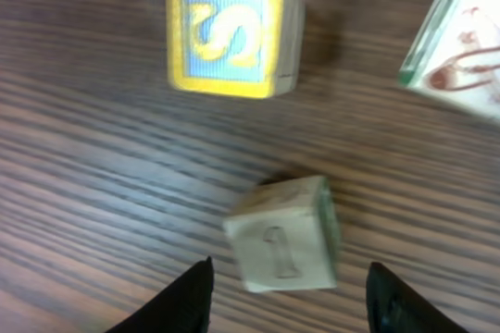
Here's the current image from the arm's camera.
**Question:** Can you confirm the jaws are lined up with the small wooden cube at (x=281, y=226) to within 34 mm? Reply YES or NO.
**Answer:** YES

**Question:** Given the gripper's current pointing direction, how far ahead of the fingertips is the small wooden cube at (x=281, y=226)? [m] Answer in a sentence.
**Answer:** The axial distance from the jaws to the small wooden cube at (x=281, y=226) is 0.006 m.

